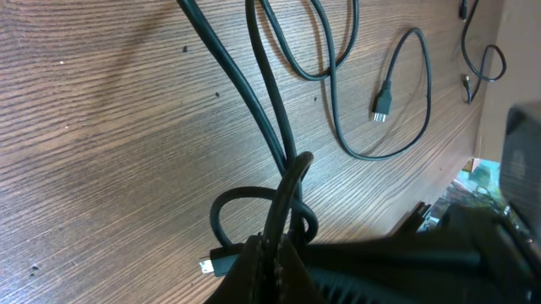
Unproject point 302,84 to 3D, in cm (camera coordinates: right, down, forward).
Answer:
(2.9, -6.4, 25.6)

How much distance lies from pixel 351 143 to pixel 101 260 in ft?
0.906

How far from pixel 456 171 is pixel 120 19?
0.843 m

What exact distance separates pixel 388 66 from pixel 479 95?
53.4 centimetres

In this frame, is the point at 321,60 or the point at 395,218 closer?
the point at 321,60

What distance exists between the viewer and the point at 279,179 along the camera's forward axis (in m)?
0.265

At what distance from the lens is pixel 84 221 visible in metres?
0.160

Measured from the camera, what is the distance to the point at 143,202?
181 millimetres

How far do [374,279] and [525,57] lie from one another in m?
0.869

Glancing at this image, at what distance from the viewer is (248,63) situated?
0.695 ft

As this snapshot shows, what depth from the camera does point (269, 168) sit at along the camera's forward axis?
253 mm

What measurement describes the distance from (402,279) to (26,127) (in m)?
0.182

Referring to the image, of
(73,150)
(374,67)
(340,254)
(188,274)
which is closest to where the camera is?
(340,254)

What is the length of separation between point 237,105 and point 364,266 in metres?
0.147

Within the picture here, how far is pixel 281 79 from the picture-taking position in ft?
0.780

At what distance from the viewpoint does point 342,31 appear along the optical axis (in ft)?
0.914

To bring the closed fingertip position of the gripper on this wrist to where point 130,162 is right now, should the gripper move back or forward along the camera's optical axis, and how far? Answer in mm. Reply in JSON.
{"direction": "forward", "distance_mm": 74}

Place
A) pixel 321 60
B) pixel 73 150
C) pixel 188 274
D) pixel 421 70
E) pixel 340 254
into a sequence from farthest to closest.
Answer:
1. pixel 421 70
2. pixel 321 60
3. pixel 188 274
4. pixel 73 150
5. pixel 340 254

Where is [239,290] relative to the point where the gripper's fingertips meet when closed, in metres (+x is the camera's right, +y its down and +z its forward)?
(-0.006, -0.004, -0.036)

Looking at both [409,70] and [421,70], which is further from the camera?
[421,70]

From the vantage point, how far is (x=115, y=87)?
0.508 ft

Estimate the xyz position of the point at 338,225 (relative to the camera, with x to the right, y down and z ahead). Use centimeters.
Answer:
(9.0, 9.7, 36.5)

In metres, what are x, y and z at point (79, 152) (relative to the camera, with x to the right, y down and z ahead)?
(-0.106, 0.000, 0.150)

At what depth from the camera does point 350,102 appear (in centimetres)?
31.8

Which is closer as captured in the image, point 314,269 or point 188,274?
point 314,269

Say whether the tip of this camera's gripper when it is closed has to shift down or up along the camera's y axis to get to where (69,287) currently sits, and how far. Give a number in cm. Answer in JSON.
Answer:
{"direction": "down", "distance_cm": 4.7}

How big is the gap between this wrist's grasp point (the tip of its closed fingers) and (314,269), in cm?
3.3
